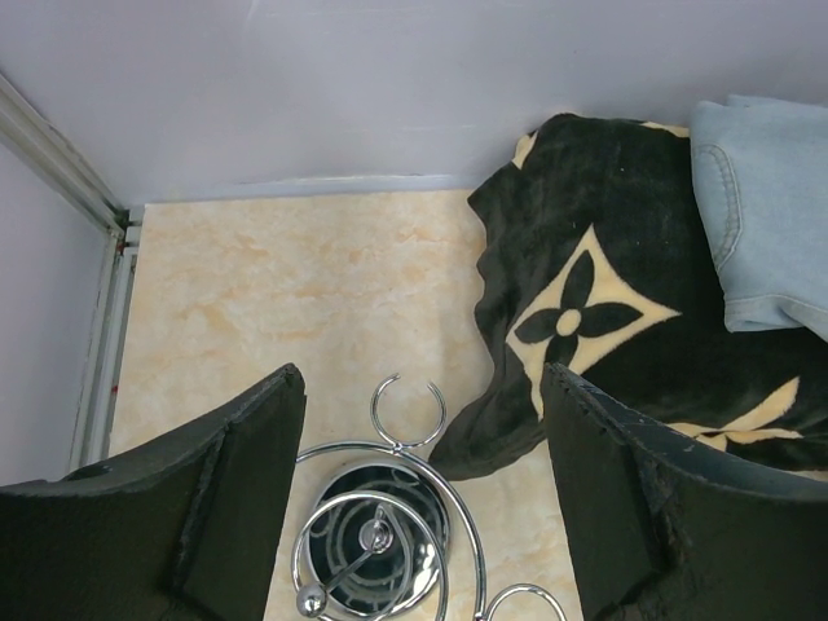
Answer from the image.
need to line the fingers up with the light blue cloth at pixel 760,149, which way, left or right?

Right.

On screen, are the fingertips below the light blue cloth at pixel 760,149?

Yes.

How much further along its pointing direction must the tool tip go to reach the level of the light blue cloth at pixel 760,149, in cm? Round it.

About 29 cm.

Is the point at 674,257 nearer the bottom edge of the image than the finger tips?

No.

